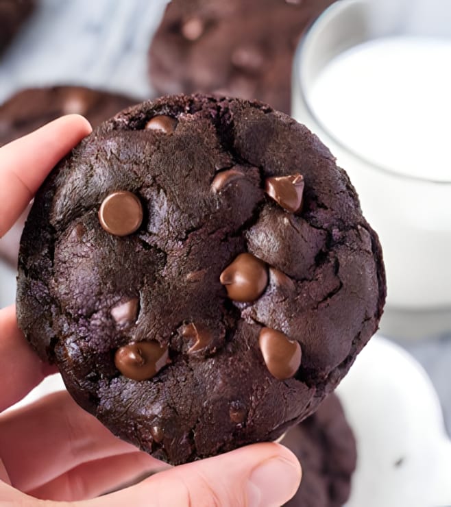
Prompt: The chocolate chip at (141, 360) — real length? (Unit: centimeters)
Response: Estimated 1.2 cm.

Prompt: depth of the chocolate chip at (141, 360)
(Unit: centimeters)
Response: The depth is 21.9 cm.

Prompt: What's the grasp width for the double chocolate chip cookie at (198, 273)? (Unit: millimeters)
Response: roughly 82 mm

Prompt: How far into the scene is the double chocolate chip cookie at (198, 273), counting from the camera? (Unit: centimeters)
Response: Estimated at 22.1 cm.

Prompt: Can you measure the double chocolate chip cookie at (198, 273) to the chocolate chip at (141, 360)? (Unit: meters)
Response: Just about 0.023 m.

